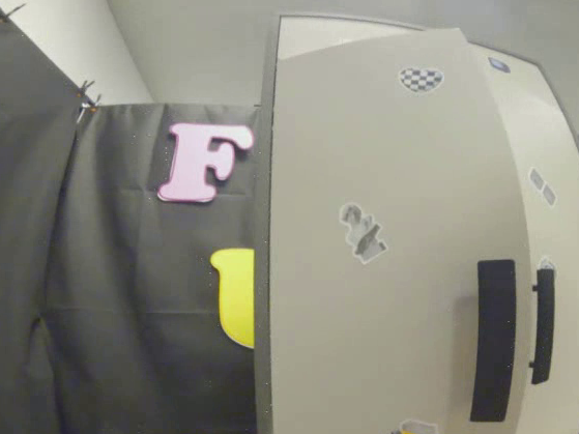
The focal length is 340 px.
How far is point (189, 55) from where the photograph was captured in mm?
2177

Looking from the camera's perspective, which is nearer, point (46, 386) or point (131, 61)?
point (46, 386)

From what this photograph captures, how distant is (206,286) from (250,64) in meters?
2.094

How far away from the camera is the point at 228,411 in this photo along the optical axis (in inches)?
30.69

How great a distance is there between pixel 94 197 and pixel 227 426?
89.4 centimetres

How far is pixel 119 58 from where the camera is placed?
184.1cm

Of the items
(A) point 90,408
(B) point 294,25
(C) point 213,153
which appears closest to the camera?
(B) point 294,25

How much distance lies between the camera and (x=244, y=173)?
42.51 inches

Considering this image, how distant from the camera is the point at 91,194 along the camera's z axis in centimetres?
92.0

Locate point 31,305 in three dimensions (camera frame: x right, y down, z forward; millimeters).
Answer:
(-724, 234, 684)

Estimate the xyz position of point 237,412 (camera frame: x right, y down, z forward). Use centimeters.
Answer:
(-15.6, 62.9, 78.4)

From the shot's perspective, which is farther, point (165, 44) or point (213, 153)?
point (165, 44)

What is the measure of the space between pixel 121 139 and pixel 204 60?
5.313 ft

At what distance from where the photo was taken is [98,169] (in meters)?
0.961

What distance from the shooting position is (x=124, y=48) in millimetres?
1892

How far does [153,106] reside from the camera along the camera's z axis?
3.687 ft

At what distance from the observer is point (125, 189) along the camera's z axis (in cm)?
96.0

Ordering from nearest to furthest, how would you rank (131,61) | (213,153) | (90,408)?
(90,408), (213,153), (131,61)

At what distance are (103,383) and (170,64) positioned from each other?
247.7 cm

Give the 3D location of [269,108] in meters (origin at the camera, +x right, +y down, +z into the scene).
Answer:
(-0.026, -0.164, 0.415)

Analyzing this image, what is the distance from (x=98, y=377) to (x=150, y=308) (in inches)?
11.23

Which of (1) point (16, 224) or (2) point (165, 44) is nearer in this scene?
(1) point (16, 224)

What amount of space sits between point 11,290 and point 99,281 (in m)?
0.275
